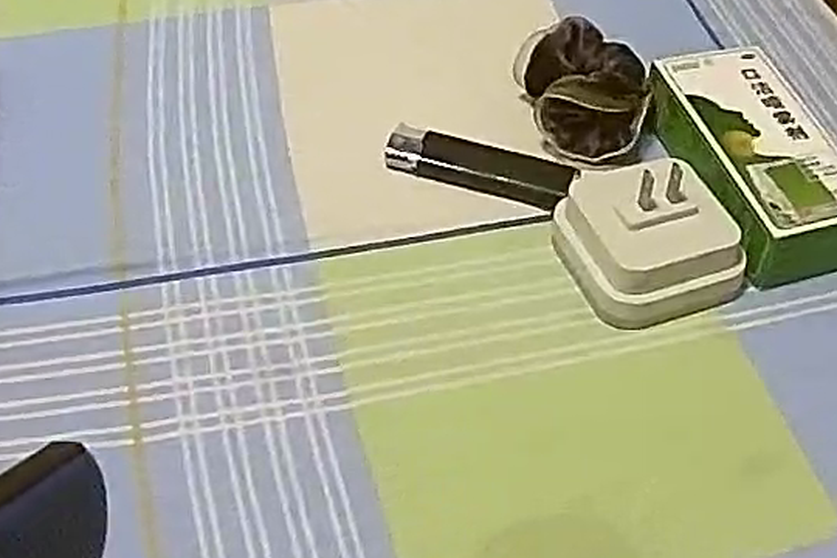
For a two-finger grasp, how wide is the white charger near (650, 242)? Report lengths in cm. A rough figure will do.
7 cm

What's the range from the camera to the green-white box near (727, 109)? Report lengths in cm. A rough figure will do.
49 cm

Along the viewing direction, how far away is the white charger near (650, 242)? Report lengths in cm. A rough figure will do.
43 cm

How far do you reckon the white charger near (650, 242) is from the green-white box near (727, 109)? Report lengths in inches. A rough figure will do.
3 in

